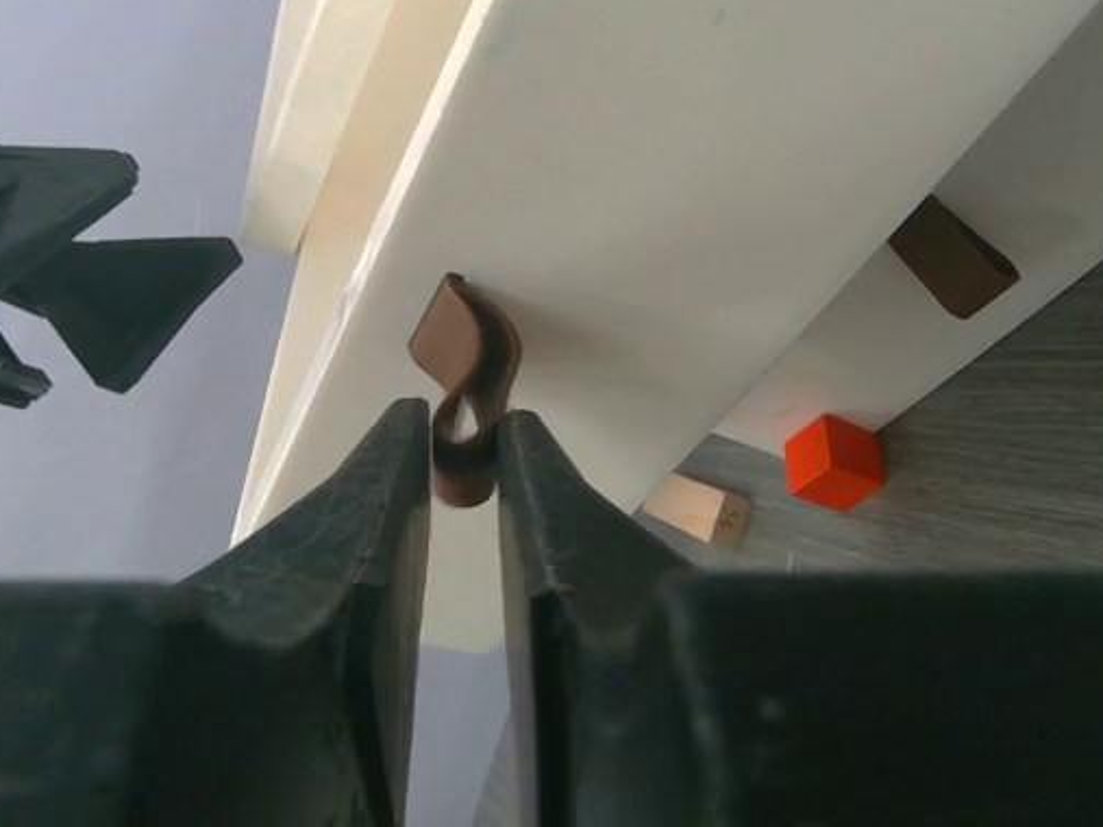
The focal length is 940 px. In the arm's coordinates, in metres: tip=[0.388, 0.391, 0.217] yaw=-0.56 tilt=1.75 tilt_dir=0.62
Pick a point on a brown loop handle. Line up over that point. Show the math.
Brown loop handle: pixel (466, 342)
Going straight down, the gripper lands at: (461, 431)
Error right in the picture ≈ 0.009 m
Error up in the picture ≈ 0.013 m
Picture right, in the arm's axes = (cos(yaw), sin(yaw)) = (cos(-0.56), sin(-0.56)) = (0.847, -0.531)
Picture up, in the arm's axes = (-sin(yaw), cos(yaw)) = (0.531, 0.847)
Move = error right × picture right + error up × picture up = 0.009 × (0.847, -0.531) + 0.013 × (0.531, 0.847) = (0.015, 0.006) m
Target = tip + move = (0.388, 0.391) + (0.015, 0.006) = (0.403, 0.397) m
Distance to move = √(0.015² + 0.006²) = 0.016 m
Already lined up (within 0.02 m)? 0.016 < 0.02, so yes
